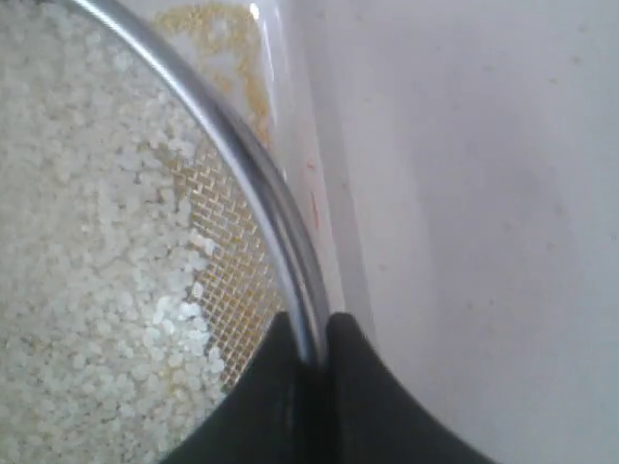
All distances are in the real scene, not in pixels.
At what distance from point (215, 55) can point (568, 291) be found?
0.139 metres

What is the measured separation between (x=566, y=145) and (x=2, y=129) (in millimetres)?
168

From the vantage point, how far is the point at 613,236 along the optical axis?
6.72 inches

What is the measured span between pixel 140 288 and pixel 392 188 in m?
0.087

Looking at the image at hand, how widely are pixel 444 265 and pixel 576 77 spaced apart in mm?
72

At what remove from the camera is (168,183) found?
0.146 meters

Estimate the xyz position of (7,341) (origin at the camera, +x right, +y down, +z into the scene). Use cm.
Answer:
(-8.4, 3.0, 15.0)

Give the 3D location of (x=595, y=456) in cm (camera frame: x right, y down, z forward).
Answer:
(9.3, 7.3, 17.7)

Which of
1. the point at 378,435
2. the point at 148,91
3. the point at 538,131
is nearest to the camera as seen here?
the point at 378,435

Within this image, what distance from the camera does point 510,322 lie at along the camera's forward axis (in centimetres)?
17.8

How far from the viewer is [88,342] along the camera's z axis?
0.148 meters

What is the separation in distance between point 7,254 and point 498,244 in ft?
0.487

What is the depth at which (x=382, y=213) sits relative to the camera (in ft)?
0.597

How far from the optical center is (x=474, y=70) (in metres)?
0.174

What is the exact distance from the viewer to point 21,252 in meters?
0.149

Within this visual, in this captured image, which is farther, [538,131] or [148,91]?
[538,131]

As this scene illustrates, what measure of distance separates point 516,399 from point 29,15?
0.607 ft

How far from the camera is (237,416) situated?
0.079m

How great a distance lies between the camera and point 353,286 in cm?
18.5

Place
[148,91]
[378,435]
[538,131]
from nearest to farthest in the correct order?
1. [378,435]
2. [148,91]
3. [538,131]

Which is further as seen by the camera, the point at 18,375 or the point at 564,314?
the point at 564,314

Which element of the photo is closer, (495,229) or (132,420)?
(132,420)

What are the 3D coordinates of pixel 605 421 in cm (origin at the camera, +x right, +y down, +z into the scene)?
(9.5, 6.1, 17.6)
